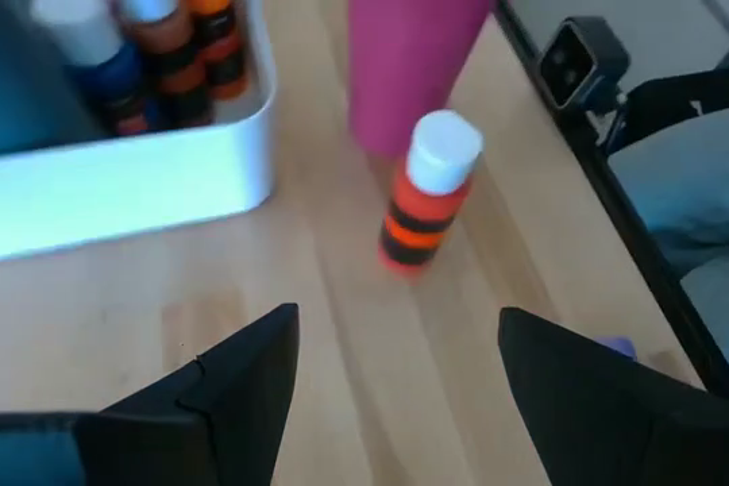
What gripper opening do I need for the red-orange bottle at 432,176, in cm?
~3 cm
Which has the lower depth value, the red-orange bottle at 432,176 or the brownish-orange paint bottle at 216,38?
The red-orange bottle
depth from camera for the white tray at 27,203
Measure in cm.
~20 cm
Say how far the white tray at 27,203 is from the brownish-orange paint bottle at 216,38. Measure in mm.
~131 mm
